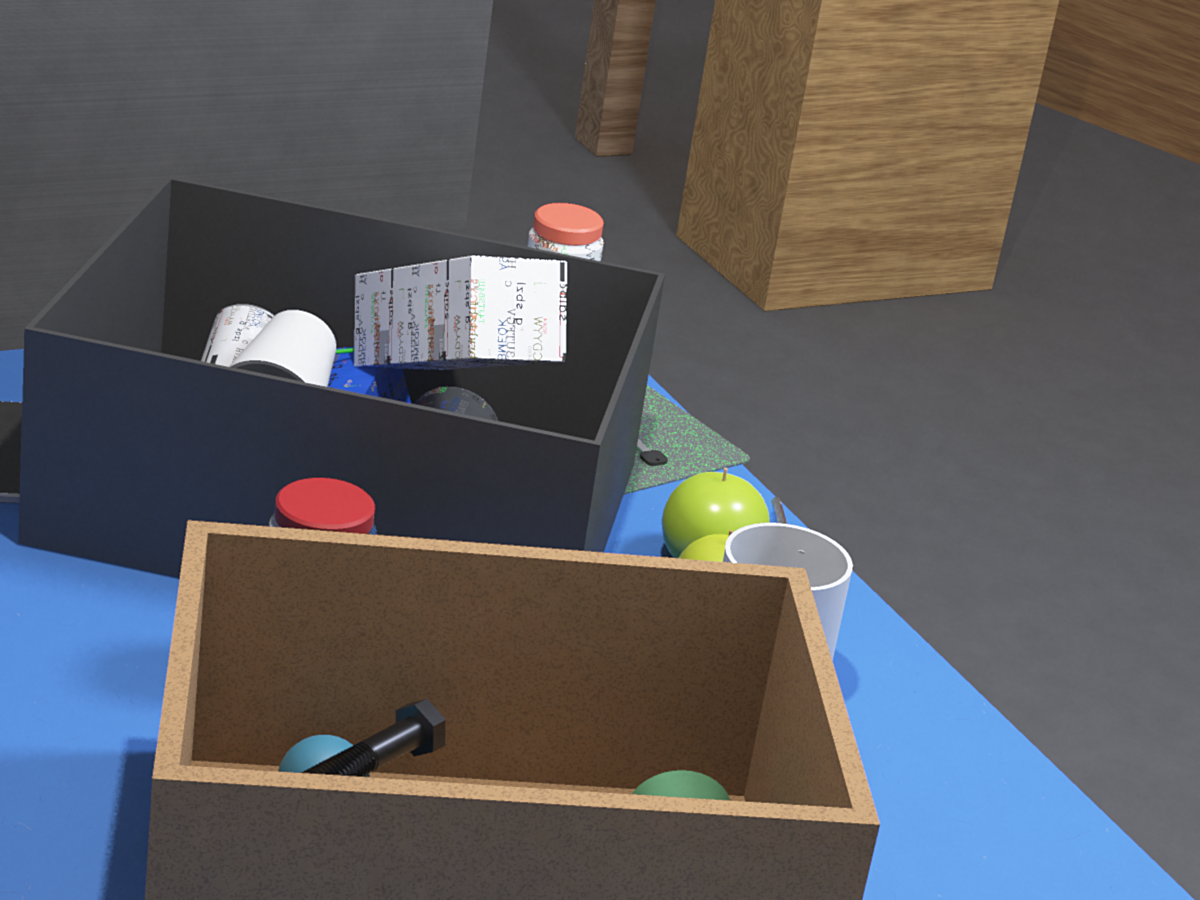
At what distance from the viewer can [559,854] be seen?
127.8 cm

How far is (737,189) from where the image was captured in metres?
3.977

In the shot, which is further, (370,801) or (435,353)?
(435,353)

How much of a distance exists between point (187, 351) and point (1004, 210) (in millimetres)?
2359

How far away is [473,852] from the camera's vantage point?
4.177 ft

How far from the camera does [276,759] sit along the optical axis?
1535 millimetres

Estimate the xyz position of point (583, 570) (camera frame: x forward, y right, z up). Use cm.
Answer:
(148.6, -1.0, -7.4)

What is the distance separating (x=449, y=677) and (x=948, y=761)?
1.193 ft

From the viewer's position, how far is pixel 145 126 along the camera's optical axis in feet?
7.312

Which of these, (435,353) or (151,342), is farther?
(151,342)

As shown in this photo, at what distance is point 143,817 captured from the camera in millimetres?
1478

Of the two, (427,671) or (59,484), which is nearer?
(427,671)

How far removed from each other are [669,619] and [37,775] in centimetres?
40.2

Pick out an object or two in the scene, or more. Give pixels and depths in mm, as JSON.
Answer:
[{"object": "box", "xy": [461, 314], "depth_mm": 1684}, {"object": "key", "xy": [651, 455], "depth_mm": 1971}]

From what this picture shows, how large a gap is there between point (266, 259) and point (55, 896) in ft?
2.185

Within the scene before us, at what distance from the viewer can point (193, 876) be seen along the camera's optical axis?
1266 millimetres

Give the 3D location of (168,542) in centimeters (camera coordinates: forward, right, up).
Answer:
(170.7, -30.3, -6.5)

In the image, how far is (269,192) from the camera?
2.321 m
